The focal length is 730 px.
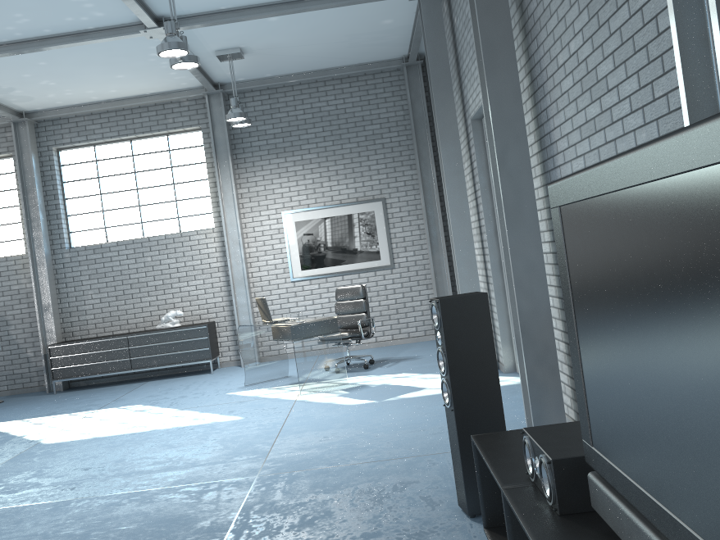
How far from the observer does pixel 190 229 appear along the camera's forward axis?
10.6 meters

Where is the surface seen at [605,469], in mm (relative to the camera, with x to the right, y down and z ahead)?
(589, 478, 1771)

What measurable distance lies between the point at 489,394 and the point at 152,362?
737 cm

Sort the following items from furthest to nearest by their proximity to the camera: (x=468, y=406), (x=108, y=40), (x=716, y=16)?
(x=108, y=40) > (x=468, y=406) > (x=716, y=16)

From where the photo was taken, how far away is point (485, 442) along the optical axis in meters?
2.90

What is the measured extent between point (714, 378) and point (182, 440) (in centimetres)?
539

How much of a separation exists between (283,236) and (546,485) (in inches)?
334

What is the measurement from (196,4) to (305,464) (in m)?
4.72

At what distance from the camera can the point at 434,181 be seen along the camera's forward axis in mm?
10146

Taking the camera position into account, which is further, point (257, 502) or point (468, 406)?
point (257, 502)

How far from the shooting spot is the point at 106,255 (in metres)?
10.4

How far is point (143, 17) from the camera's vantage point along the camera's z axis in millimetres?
6933

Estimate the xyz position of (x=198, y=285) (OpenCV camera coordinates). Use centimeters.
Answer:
(-233, 22, 1044)

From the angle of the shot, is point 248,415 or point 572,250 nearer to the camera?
point 572,250

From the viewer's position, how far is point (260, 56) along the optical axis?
30.0 ft

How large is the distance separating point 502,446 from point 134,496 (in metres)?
2.70

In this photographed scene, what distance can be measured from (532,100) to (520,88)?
190 mm

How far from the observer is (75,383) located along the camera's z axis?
412 inches

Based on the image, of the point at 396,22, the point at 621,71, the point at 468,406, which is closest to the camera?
the point at 621,71

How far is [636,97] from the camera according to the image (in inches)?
117

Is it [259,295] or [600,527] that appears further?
[259,295]

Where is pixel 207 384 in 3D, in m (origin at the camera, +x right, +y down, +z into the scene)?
(-1.89, 1.42, 8.96)

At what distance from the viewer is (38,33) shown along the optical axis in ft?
23.8
